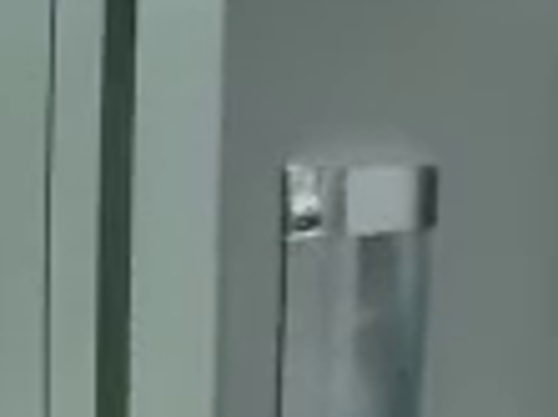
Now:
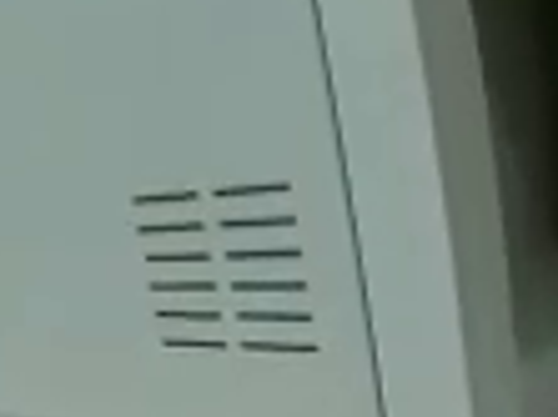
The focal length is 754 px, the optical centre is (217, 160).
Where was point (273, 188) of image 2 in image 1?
out of view
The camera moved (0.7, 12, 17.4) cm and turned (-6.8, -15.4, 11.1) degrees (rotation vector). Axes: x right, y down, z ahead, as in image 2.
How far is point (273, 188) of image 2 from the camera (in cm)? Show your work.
Same point in image 1: out of view, so can't triangulate
Depth by eye ~ 24.7 cm
